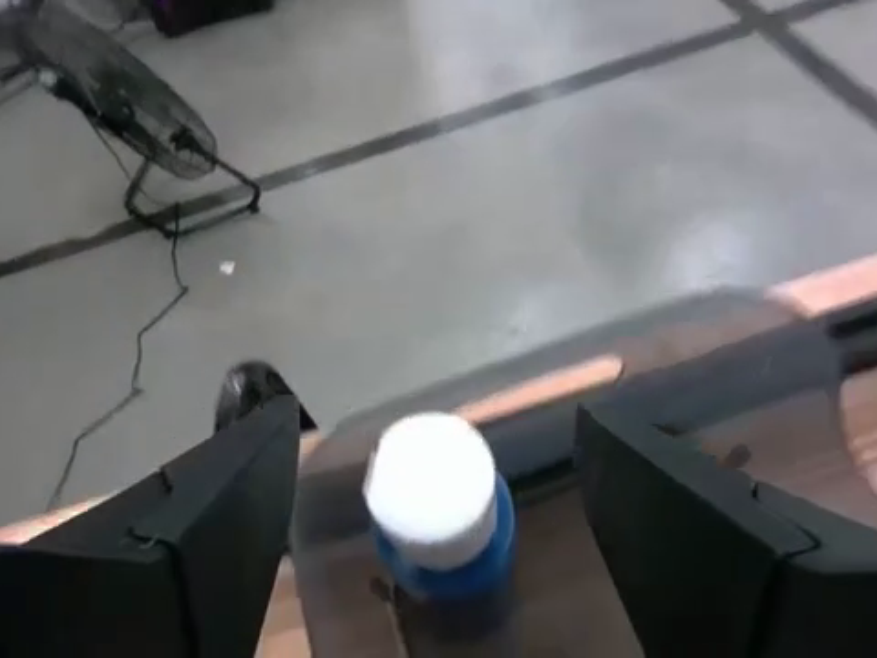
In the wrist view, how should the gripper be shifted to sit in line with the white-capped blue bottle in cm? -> Right by 0.1 centimeters and down by 1.5 centimeters
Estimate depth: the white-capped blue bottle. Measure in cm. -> 11.5 centimeters
